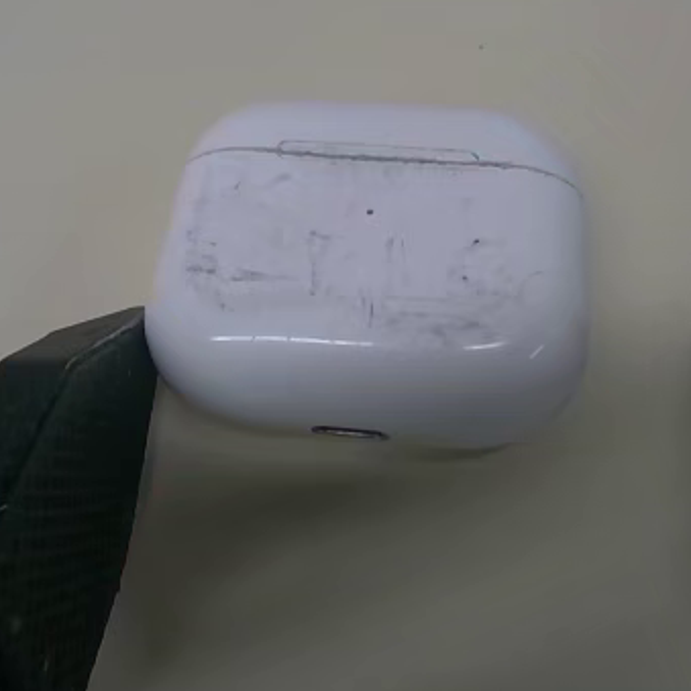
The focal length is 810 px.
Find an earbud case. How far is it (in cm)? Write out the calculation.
Pixel: (376, 270)
Endpoints: (159, 257), (586, 288)
Size in the image = sqrt((586 - 159)^2 + (288 - 257)^2) = 428 px
Actual size ≈ 4.8 cm
Distance from the camera = focal length * actual size / size in the image = 810 * 4.8 / 428 = 9.1 cm
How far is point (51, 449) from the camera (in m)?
0.066
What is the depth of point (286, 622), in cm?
9.0
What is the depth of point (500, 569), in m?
0.094
